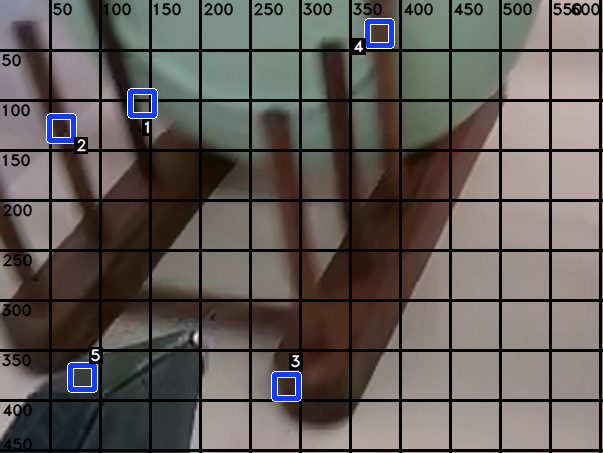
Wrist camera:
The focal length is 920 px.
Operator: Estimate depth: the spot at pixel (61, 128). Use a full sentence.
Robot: In this image, the depth of the spot at pixel (61, 128) is roughly 321 mm.
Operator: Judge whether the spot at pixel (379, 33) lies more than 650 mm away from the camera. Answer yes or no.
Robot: No
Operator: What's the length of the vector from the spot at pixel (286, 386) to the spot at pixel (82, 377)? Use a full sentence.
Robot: The estimated distance from the spot at pixel (82, 377) to the spot at pixel (286, 386) is 189 mm.
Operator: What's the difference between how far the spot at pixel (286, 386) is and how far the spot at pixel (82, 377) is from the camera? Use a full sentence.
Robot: Taking the spot at pixel (82, 377) as the reference, the spot at pixel (286, 386) is farther away by 186 mm.
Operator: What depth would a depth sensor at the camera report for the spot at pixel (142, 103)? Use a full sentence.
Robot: The distance from the camera to the spot at pixel (142, 103) is 360 mm.
